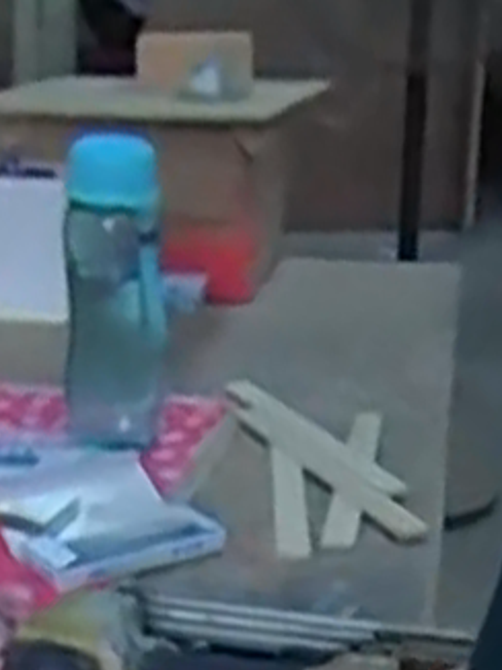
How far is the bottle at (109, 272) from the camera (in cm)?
112.1
